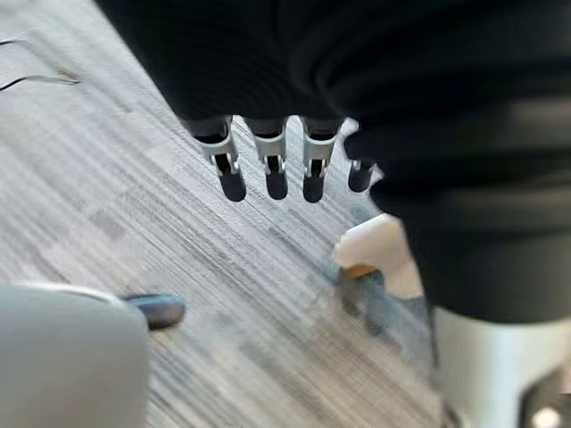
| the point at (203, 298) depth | 570 millimetres |
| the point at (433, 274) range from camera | 75 millimetres |
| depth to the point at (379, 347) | 595 millimetres |
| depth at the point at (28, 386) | 105 millimetres |
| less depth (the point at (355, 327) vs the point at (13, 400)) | the point at (13, 400) |
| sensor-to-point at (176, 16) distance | 62 millimetres |
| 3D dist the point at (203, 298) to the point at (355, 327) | 336 millimetres |
